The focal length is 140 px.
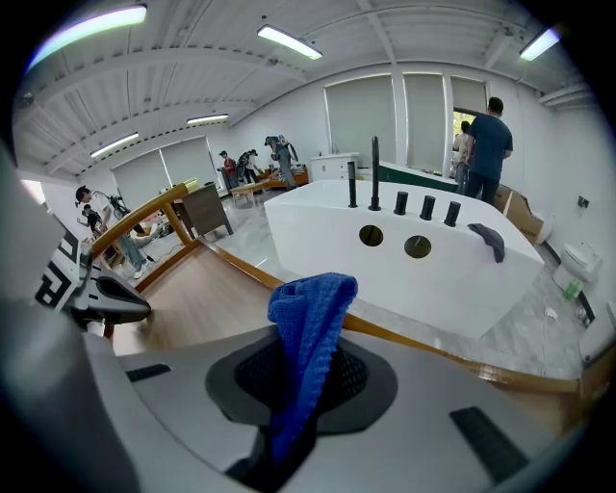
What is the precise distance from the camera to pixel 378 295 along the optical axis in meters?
0.764

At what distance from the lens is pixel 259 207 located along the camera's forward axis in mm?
2952

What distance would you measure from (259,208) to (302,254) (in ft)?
7.606

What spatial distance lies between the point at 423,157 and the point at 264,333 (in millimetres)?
3838

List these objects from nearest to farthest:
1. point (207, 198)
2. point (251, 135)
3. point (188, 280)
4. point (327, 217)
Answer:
point (188, 280)
point (327, 217)
point (207, 198)
point (251, 135)

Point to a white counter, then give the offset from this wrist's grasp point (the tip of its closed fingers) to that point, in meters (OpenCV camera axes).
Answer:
(434, 273), offset (0.563, 0.028, 0.394)

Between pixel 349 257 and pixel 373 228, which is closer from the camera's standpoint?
pixel 373 228

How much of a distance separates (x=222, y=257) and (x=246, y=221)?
235.0 cm

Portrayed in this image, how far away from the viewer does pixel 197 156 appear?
374.7cm

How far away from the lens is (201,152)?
3786 millimetres

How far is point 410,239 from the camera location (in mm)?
509

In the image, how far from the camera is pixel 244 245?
171.3 centimetres

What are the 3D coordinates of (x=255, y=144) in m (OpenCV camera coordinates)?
(-1.597, -3.628, 4.028)

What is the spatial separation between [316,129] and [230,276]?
163.41 inches

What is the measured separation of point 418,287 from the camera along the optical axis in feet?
1.913

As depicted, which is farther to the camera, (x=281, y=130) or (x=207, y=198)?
(x=281, y=130)

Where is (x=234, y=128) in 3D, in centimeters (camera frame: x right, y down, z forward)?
(-251.2, -456.5, 401.0)

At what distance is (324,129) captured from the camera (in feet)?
9.316
